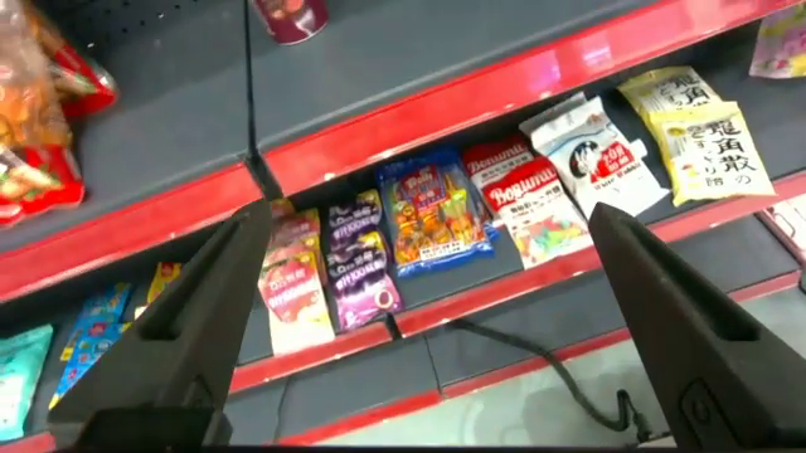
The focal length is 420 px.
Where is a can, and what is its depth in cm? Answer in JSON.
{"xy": [295, 25], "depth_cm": 40.2}
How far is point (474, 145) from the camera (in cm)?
80.6
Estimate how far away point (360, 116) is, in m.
0.335
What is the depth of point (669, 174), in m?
0.675
